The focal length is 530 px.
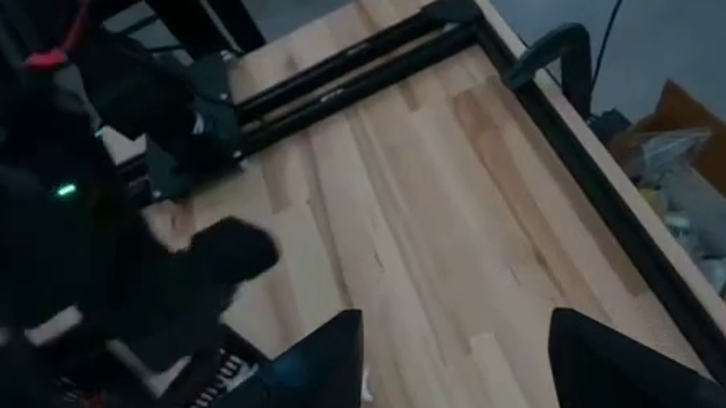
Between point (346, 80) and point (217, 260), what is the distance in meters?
0.407

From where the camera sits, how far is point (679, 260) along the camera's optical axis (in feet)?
1.350

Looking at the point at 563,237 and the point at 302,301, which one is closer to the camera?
the point at 563,237

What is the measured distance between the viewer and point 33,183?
0.216 metres

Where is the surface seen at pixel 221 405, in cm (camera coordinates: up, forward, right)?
(-2.5, 6.7, -1.8)

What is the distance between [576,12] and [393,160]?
4.767 ft

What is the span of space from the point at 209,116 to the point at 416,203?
27.9cm

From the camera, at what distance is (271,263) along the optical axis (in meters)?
0.370

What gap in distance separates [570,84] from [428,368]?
0.338 metres

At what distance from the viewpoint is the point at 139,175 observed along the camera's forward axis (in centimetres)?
68.5

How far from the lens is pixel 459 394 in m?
0.425

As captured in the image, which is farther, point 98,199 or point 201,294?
point 201,294

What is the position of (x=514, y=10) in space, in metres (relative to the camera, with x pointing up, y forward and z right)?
(0.659, 1.831, 0.521)

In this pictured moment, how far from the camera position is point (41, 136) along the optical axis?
22.7 cm

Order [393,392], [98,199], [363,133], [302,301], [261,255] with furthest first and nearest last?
[363,133] → [302,301] → [393,392] → [261,255] → [98,199]

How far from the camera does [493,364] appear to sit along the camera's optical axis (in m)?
0.429

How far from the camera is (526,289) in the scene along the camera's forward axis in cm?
45.4

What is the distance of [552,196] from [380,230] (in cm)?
17.0

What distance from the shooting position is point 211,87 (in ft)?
2.323

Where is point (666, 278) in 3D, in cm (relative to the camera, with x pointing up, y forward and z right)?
(-5.9, 40.6, 24.3)

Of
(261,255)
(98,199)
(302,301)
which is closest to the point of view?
(98,199)

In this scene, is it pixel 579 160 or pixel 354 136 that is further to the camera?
pixel 354 136

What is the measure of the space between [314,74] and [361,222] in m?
0.223
